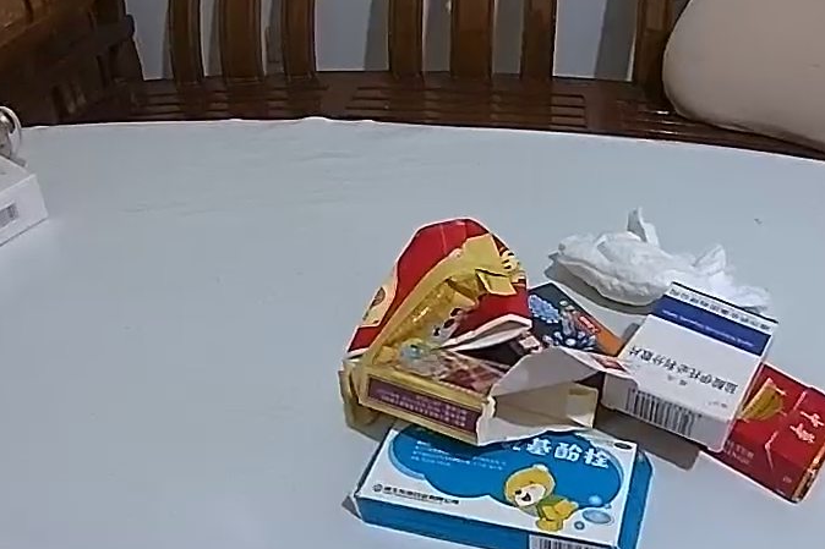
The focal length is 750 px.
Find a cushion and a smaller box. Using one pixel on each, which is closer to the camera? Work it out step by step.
Cushion: at (781, 44), depth ≈ 111.4 cm
Smaller box: at (686, 371), depth ≈ 33.4 cm
Comparison: 33.4 < 111.4
Closer: smaller box
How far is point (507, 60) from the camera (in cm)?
136.8
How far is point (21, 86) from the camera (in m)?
1.08
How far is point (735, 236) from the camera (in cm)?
50.7
